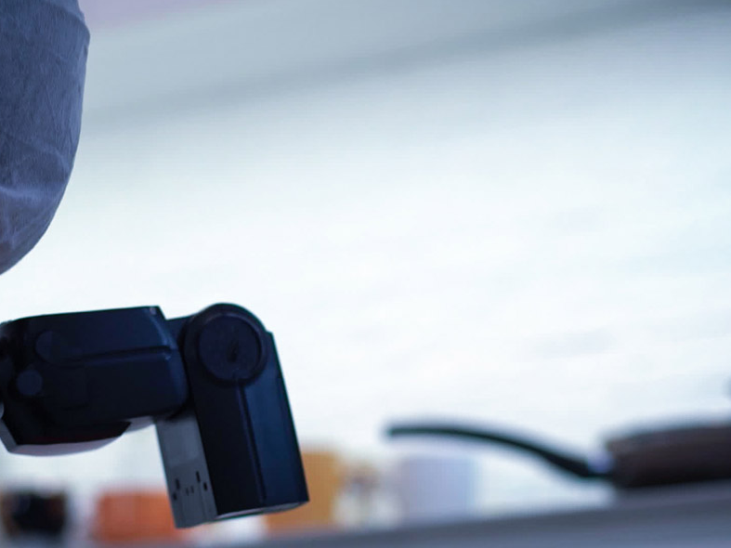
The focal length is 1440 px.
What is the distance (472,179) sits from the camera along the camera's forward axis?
2039mm

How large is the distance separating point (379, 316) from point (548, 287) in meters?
0.25

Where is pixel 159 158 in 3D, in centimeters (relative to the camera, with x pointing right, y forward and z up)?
(-31, 217, 18)

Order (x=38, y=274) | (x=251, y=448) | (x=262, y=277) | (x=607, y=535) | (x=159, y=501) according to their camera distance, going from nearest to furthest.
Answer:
(x=251, y=448), (x=38, y=274), (x=607, y=535), (x=159, y=501), (x=262, y=277)

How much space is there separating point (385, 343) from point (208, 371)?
1372mm

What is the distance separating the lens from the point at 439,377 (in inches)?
79.2

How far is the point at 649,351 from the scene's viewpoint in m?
1.90

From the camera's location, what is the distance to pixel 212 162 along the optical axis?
7.10 ft

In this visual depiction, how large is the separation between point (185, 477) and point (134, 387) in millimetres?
52

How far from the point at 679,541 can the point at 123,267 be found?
3.36 ft

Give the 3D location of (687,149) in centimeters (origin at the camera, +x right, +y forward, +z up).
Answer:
(42, 193, 16)

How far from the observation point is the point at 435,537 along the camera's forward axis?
57.5 inches

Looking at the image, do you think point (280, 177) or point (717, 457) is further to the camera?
point (280, 177)

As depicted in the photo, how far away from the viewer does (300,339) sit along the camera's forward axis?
2094 mm

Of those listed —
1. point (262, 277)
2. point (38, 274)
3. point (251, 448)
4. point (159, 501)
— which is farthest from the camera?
point (262, 277)

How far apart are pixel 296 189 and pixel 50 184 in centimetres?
139

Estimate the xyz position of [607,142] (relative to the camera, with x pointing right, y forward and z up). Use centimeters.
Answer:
(32, 198, 18)

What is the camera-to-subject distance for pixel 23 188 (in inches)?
29.1

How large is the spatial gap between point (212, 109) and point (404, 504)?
758mm

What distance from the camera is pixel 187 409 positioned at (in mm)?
693

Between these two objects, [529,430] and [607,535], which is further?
[529,430]

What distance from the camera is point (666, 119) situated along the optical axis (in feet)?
6.41

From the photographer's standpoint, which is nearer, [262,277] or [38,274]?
[38,274]
